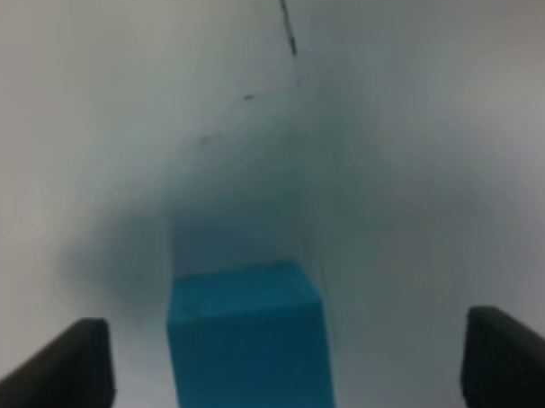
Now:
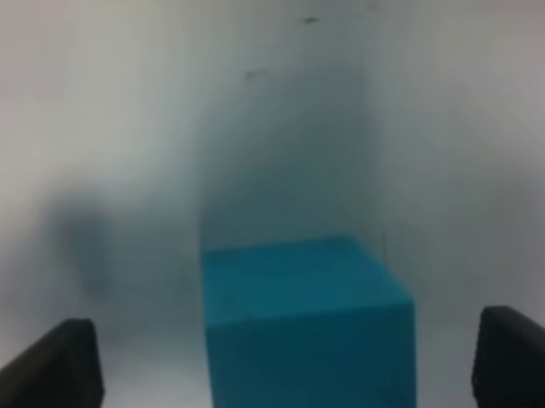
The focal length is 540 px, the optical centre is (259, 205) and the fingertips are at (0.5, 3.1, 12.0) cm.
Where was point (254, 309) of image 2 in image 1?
[205, 312]
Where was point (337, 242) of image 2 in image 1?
[283, 268]
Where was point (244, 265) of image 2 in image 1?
[205, 285]
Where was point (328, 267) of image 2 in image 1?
[269, 284]
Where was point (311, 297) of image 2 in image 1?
[249, 302]
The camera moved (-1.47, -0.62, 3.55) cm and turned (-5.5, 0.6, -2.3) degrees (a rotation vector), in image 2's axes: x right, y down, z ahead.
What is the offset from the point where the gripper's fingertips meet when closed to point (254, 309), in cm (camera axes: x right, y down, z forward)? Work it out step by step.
Same point in image 1: (205, 312)
Lens distortion: small
With the camera's turn undone = (205, 312) rotated by (5.5, -0.6, 2.3) degrees = (197, 257)
Parallax in x = 197 − 254 = -57 px
Pixels from centre = 197 − 259 = -62 px
Depth = (focal length × move right − pixels from centre × move ahead) ÷ parallax = (540 × (-1.47) − (-62) × 3.55) ÷ (-57) = (-793.8 − (-220.1)) ÷ (-57) = -573.7 ÷ (-57) = 10.1 cm
Right of the camera = (x − centre x) × depth ÷ focal length = (254 − 259) × 10.1 ÷ 540 = -0.1 cm
Down from the camera = (y − centre y) × depth ÷ focal length = (309 − 205) × 10.1 ÷ 540 = 1.9 cm
Offset = (right, down, depth) − fingertips = (-0.1, 1.9, 10.1) − (0.5, 3.1, 12.0) = (-0.6, -1.2, -1.9) cm
Between the fingers? maybe
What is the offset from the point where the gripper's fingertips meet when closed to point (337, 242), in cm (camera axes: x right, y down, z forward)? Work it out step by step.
Same point in image 1: (283, 268)
Lens distortion: small
With the camera's turn undone = (283, 268) rotated by (5.5, -0.6, 2.3) degrees = (276, 217)
Parallax in x = 276 − 337 = -61 px
Pixels from centre = 276 − 259 = 17 px
Depth = (focal length × move right − pixels from centre × move ahead) ÷ parallax = (540 × (-1.47) − 17 × 3.55) ÷ (-61) = (-793.8 − 60.35) ÷ (-61) = -854.15 ÷ (-61) = 14.0 cm
Right of the camera = (x − centre x) × depth ÷ focal length = (337 − 259) × 14.0 ÷ 540 = 2.0 cm
Down from the camera = (y − centre y) × depth ÷ focal length = (242 − 205) × 14.0 ÷ 540 = 1.0 cm
Offset = (right, down, depth) − fingertips = (2.0, 1.0, 14.0) − (0.5, 3.1, 12.0) = (1.5, -2.1, 2.0) cm
Between the fingers? no
